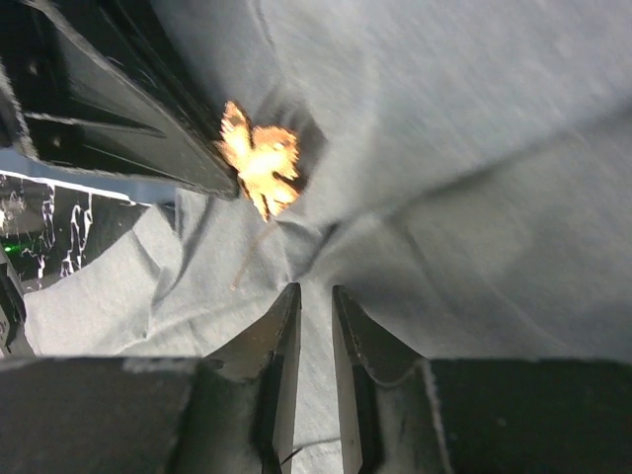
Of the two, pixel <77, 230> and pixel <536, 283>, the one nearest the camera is pixel <536, 283>.
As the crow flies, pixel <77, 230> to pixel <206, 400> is 310 millimetres.
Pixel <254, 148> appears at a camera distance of 143 millimetres.
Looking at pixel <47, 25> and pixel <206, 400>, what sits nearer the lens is pixel <206, 400>.
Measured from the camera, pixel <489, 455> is 29 millimetres away.
